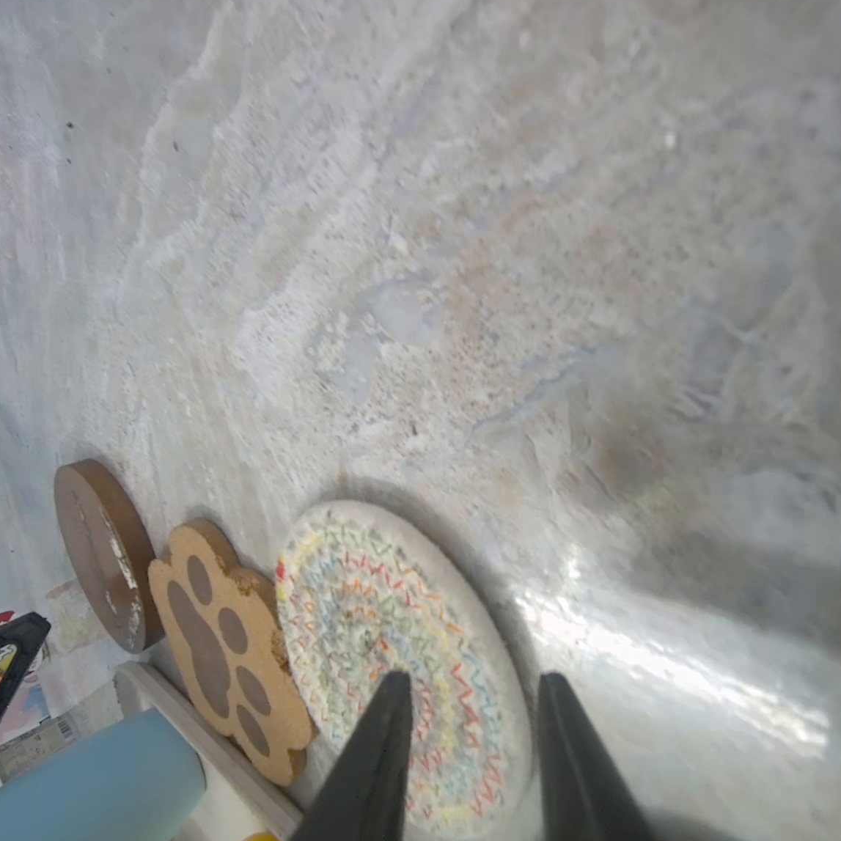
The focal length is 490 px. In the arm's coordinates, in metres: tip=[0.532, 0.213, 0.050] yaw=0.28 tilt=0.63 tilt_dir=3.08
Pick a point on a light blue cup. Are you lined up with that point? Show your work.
Light blue cup: at (88, 786)
Going straight down, the gripper lands at: (541, 609)
Offset right in the picture ≈ -0.234 m
Offset up in the picture ≈ -0.168 m
Picture right, in the arm's axes = (cos(yaw), sin(yaw)) = (cos(0.28), sin(0.28)) = (0.961, 0.276)
Picture up, in the arm's axes = (-sin(yaw), cos(yaw)) = (-0.276, 0.961)
Move = offset right × picture right + offset up × picture up = -0.234 × (0.961, 0.276) + (-0.168) × (-0.276, 0.961) = (-0.179, -0.226) m
Target = tip + move = (0.532, 0.213) + (-0.179, -0.226) = (0.353, -0.013) m
Distance to move = √((-0.179)² + (-0.226)²) = 0.288 m
Lined up (within 0.02 m)? 0.288 ≥ 0.02, so no
